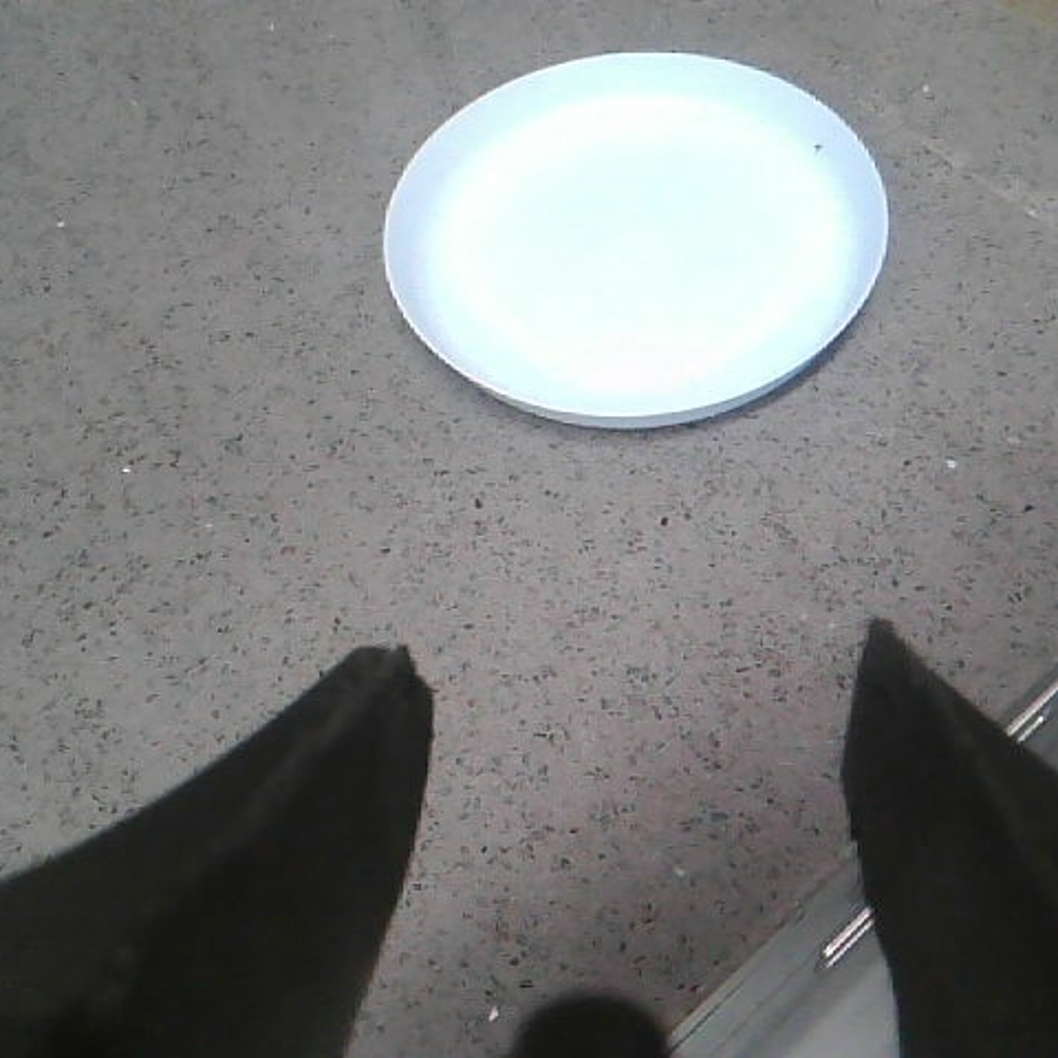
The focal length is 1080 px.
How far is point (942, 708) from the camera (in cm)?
10.1
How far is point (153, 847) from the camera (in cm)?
7.7
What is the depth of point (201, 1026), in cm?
7.4
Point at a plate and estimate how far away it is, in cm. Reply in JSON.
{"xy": [629, 241], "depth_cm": 41.0}
